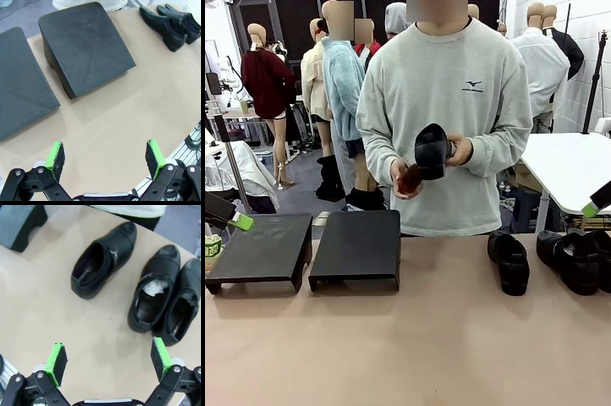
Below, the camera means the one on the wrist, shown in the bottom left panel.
Question: Straight-line distance, the spot at pixel [186, 219] to the table at [21, 309] in centimeters? Reply in plain English.
Answer: I'd say 193.4 centimetres.

Question: Straight-line distance, the spot at pixel [43, 213] to the spot at pixel [171, 269] in centimeters? Reply in plain English.
Answer: I'd say 45.4 centimetres.

Question: Straight-line distance, the spot at pixel [115, 269] to the spot at pixel [153, 222] in centimeters? Reply in plain English.
Answer: I'd say 31.9 centimetres.

Question: Straight-line distance, the spot at pixel [104, 247] to the spot at pixel [19, 229] in centimeters? Reply in plain English.
Answer: I'd say 30.2 centimetres.

